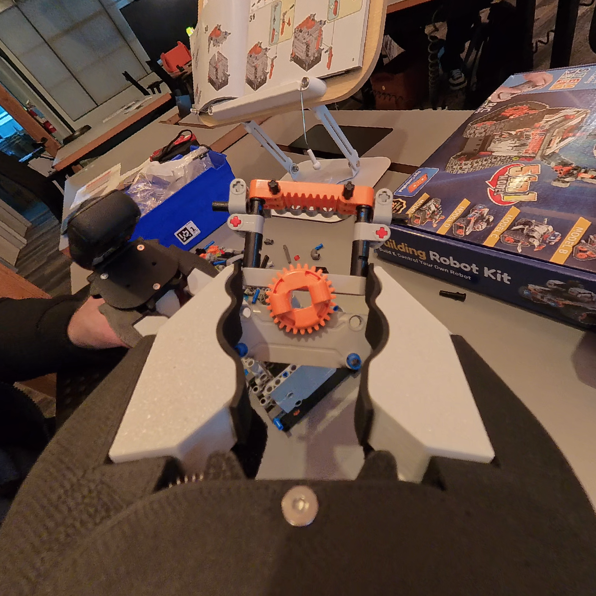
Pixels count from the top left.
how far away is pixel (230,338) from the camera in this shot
10.3 cm.
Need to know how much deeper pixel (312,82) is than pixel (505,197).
7.4 cm.
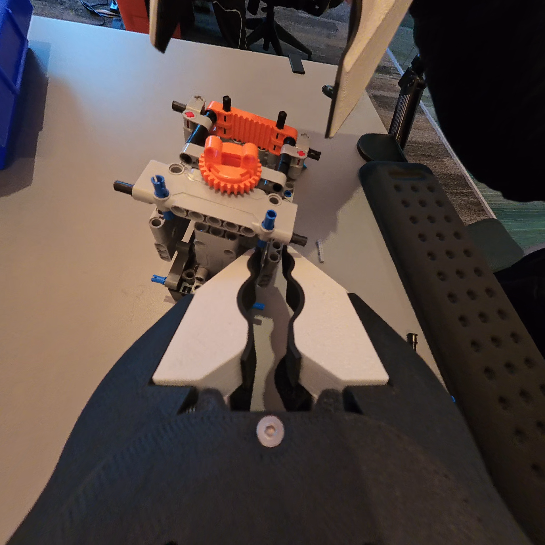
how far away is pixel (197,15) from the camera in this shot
169.1 cm.
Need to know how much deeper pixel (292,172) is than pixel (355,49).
4.6 cm.
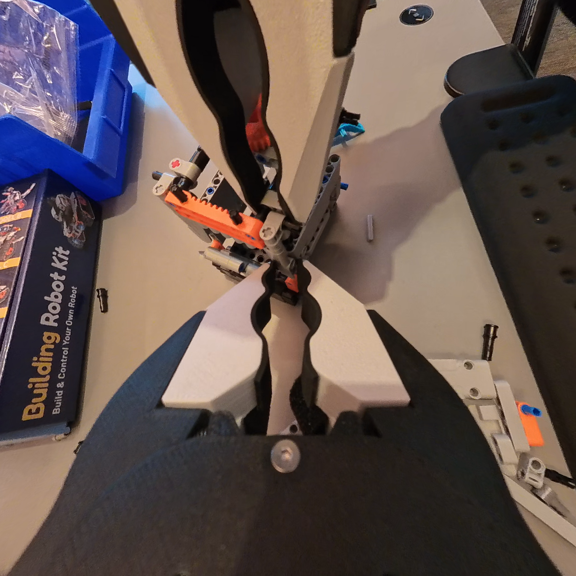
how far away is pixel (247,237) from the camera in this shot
11.5 cm.
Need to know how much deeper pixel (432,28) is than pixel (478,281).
8.7 cm.
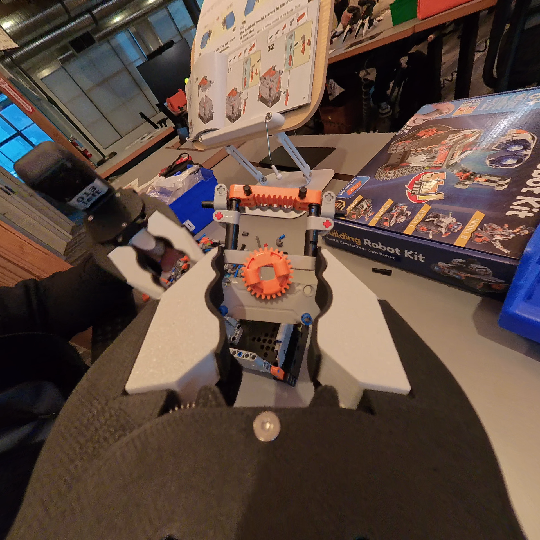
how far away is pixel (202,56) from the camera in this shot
42.2 cm.
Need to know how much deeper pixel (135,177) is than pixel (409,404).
134.5 cm.
